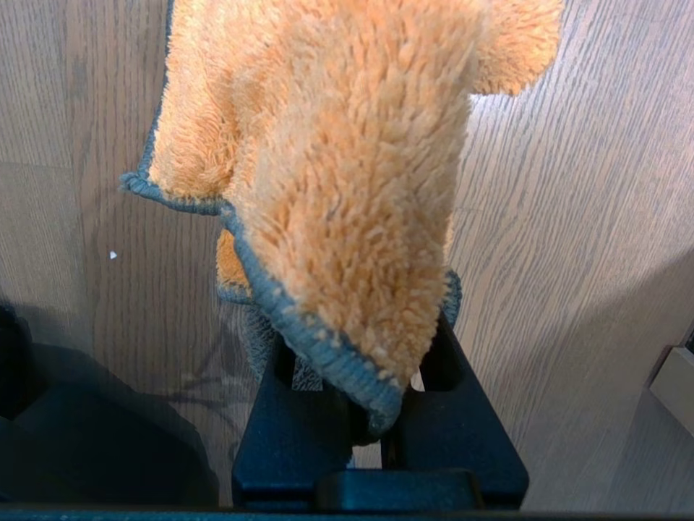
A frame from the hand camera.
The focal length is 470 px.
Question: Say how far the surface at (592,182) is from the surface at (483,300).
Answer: ~141 mm

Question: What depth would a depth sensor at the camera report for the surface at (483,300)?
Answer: ~461 mm

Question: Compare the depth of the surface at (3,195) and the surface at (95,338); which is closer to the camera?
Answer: the surface at (3,195)

